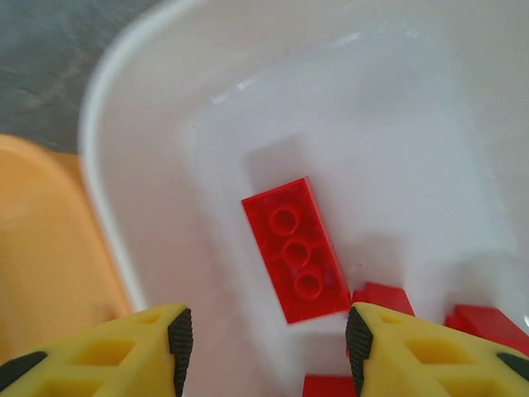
- Give me the range from the camera to the red three-stud brick @ (296, 248). Reply in plain English.
- 15.3cm from the camera.
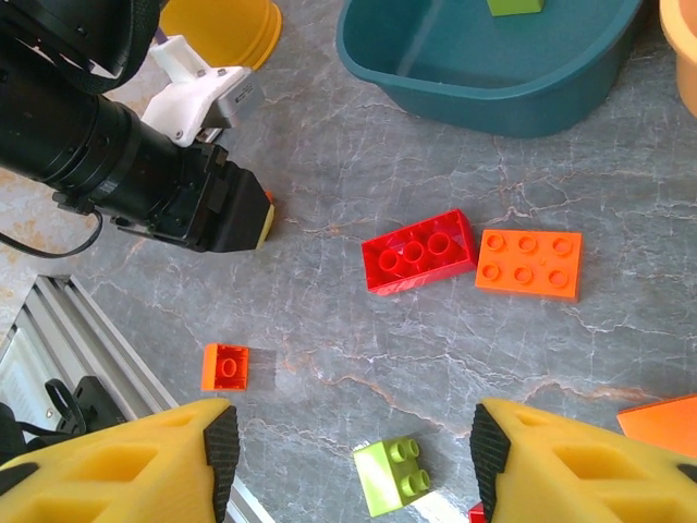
- Give me the range from the camera to the orange oblong brick @ (528, 263). Reply in plain English.
- 21.3cm from the camera.
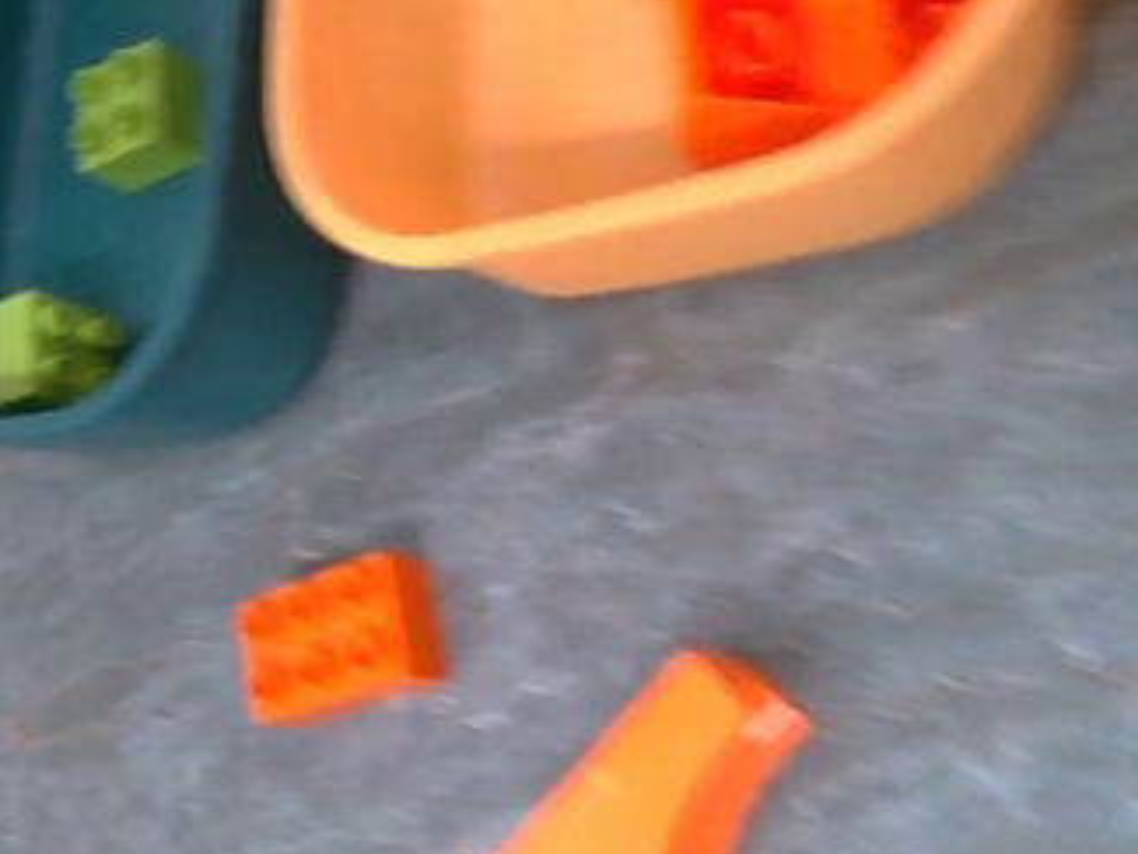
- Give me the range from the camera to the orange wedge @ (649, 820). Reply in plain English.
- 26.8cm from the camera.
